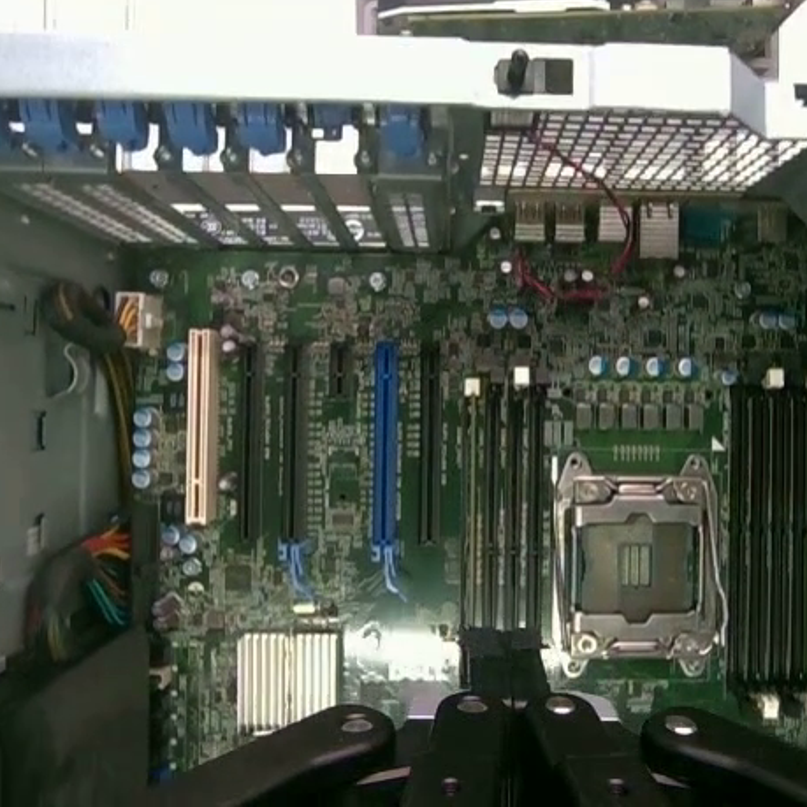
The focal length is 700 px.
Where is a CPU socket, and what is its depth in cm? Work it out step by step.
Position in the image: (639, 591)
Opposite edges: (640, 477), (640, 656)
Size in pixels = 656 - 477 = 179 px
Physical size ≈ 8.3 cm
Depth = focal length * physical size / size in pixels = 700 * 8.3 / 179 = 32.5 cm
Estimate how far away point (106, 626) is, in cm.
28.6
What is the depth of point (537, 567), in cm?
31.7
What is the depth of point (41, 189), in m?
0.23
